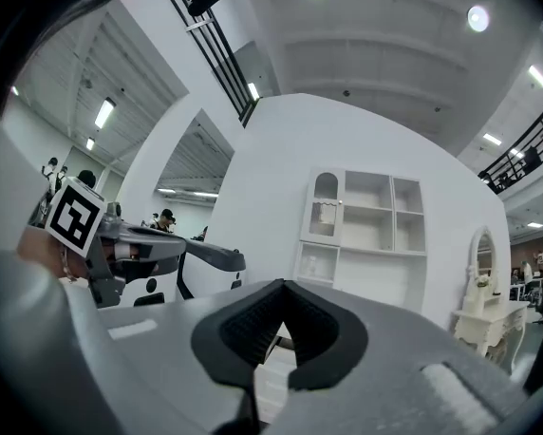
For this image, determine the depth of pixel (175,177).
1. 2.49 metres
2. 3.99 metres

2

Where along the depth axis is pixel (388,103), counting from the camera?
1. 2.50 metres
2. 3.64 metres

1

The desk at (360,235) is how far from the camera?
1. 1.08 metres
2. 0.61 metres

1

